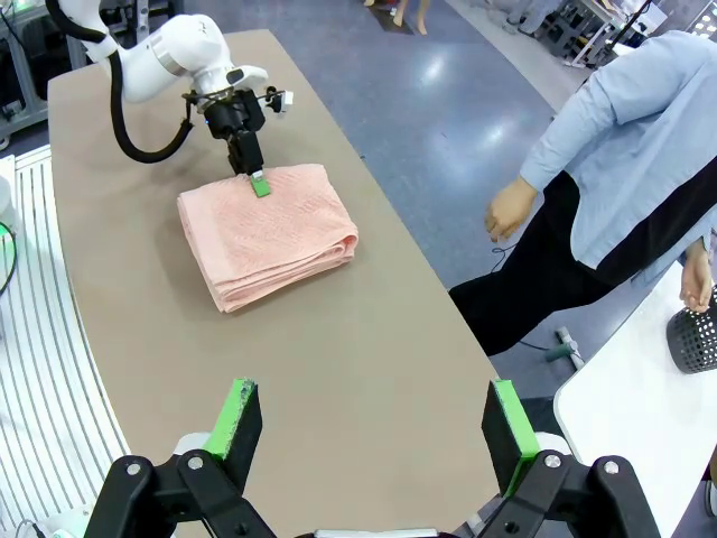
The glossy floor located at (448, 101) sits 247.3 centimetres from the camera.
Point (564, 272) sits 81.9 centimetres from the camera.
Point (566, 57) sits 369.7 centimetres from the camera.
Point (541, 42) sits 362.7 centimetres from the camera.
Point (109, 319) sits 53.2 centimetres from the camera.
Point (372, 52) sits 248.6 centimetres from the camera.
